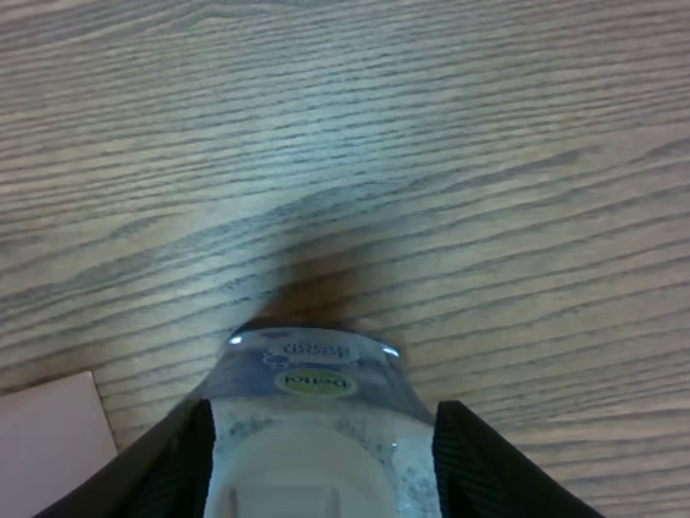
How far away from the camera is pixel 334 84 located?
20.2 cm

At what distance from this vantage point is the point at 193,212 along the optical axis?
204 millimetres

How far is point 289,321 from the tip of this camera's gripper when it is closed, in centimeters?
11.7

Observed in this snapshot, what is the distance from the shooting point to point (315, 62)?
201 mm

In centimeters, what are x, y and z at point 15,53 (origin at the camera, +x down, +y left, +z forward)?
(-9.0, 14.5, 19.4)

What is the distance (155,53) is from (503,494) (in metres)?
0.21

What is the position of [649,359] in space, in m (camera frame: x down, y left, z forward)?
(0.045, -0.137, 0.219)

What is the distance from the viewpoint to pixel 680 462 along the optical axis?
0.22 meters

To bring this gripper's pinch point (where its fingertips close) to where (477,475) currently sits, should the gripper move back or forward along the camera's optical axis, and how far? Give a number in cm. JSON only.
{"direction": "back", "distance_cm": 2.3}

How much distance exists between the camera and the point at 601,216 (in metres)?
0.21

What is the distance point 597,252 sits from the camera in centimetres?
21.4

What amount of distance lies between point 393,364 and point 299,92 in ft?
0.42

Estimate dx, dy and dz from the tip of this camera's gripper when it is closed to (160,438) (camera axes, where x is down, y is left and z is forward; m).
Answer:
(-0.006, 0.023, -0.021)

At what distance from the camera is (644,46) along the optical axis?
0.21 metres

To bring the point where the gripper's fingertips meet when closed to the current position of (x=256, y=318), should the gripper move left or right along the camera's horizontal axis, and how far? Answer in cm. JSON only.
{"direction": "left", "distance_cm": 3.4}

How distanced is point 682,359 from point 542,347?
0.06 m

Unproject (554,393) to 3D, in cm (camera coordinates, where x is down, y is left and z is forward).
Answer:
(6.1, -9.5, 21.8)

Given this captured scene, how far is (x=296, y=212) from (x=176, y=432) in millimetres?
140

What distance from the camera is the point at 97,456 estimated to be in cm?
20.8

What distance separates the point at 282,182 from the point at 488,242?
0.10m

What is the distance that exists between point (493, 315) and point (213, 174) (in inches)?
5.51

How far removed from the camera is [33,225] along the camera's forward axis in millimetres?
200
